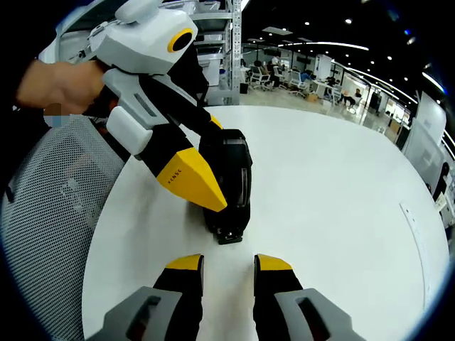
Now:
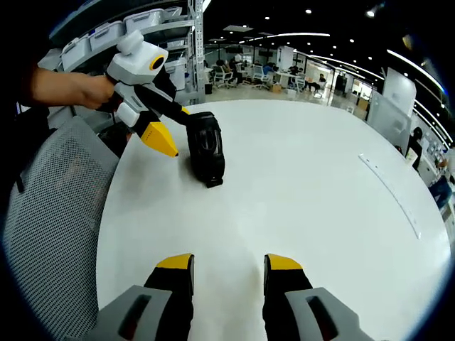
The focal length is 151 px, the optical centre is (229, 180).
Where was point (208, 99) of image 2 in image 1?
[242, 100]
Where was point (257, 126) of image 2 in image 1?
[298, 150]
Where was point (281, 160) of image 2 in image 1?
[323, 210]
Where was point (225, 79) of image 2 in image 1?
[262, 81]
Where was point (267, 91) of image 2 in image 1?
[303, 100]
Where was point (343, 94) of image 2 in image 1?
[376, 113]
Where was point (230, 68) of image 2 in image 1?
[268, 70]
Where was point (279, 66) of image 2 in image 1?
[316, 75]
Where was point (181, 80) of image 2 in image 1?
[215, 76]
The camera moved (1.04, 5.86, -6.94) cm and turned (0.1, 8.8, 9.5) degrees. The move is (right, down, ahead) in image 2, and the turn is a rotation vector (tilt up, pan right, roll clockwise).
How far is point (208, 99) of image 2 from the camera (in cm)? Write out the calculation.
In image 1: (242, 100)
Lens distortion: too large to triangulate
Depth by eye ≈ 297.3 cm
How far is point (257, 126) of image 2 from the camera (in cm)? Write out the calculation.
In image 1: (298, 150)
Lens distortion: too large to triangulate
Depth by eye ≈ 35.2 cm
